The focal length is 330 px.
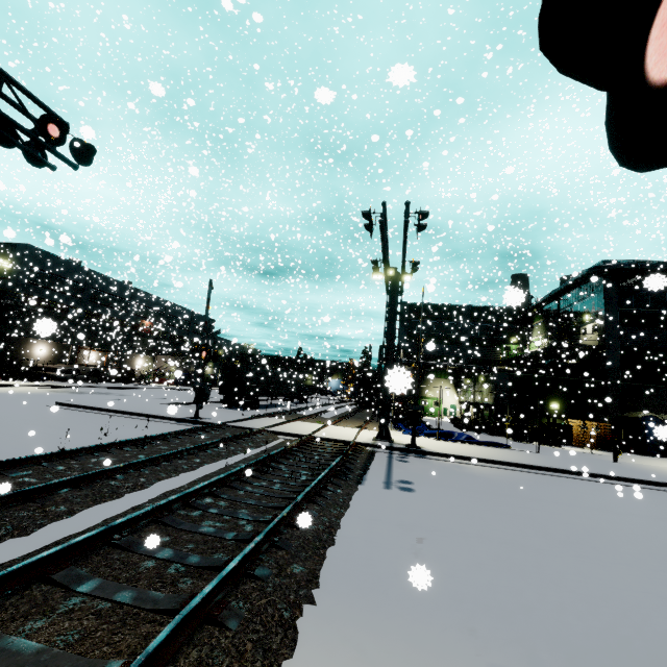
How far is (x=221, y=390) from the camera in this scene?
98.7 feet

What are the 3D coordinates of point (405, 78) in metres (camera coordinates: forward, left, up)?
(2.06, -0.45, 1.58)

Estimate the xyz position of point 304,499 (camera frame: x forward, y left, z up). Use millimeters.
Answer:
(7152, 615, -3565)

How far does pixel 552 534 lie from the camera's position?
7.20 meters

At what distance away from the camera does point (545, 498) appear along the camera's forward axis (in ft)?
32.8

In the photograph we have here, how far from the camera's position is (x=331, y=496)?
7.96 metres

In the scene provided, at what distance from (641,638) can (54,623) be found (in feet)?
21.7

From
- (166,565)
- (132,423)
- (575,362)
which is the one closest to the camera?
(166,565)

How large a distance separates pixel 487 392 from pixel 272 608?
30.5m

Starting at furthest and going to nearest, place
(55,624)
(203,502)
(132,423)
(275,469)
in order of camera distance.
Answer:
(132,423) → (275,469) → (203,502) → (55,624)

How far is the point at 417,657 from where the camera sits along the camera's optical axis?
11.2ft

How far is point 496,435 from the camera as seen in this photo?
26.6 metres

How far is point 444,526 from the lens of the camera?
6984 millimetres

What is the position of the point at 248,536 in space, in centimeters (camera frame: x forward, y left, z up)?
(535, 136, -325)

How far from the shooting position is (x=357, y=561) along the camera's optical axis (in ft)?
17.1

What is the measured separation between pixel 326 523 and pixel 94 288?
2093 inches

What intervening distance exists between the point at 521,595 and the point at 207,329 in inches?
662

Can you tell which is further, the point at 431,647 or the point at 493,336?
the point at 493,336

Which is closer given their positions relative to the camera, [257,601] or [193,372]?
[257,601]

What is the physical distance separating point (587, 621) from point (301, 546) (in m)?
3.92

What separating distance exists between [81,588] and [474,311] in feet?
152

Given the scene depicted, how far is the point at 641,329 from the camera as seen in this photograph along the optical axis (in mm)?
26266

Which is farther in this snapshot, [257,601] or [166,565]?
[166,565]
